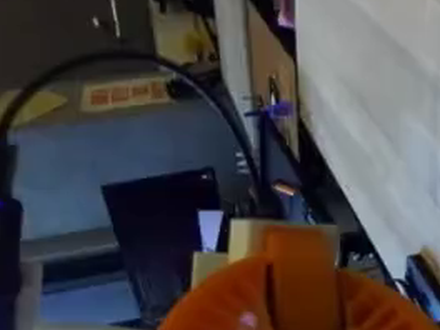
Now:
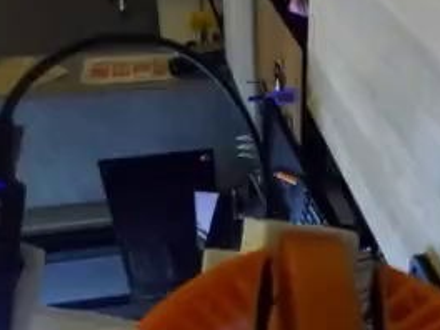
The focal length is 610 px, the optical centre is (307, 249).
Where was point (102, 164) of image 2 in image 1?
[105, 189]
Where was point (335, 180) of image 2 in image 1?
[332, 188]
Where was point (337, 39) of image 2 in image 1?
[322, 49]
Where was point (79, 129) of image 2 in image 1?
[81, 156]
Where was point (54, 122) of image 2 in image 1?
[56, 151]
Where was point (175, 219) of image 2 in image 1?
[181, 239]
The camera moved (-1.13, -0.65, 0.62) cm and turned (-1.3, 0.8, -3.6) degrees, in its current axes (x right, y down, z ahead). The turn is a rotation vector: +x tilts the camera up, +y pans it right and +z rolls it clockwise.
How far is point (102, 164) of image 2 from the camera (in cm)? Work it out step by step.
Same point in image 1: (105, 189)
Lens distortion: small
Without the rotation = (105, 189) rotated by (1.3, -0.8, 3.6) degrees = (100, 162)
Shift in x = 100 − 102 = -2 px, too small to triangulate
Estimated depth ≈ 180.7 cm
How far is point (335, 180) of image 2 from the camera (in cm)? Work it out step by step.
Same point in image 1: (332, 188)
Lens distortion: small
Without the rotation = (332, 188) rotated by (1.3, -0.8, 3.6) degrees = (328, 175)
Shift in x = 328 − 335 = -7 px, too small to triangulate
Estimated depth ≈ 76.3 cm
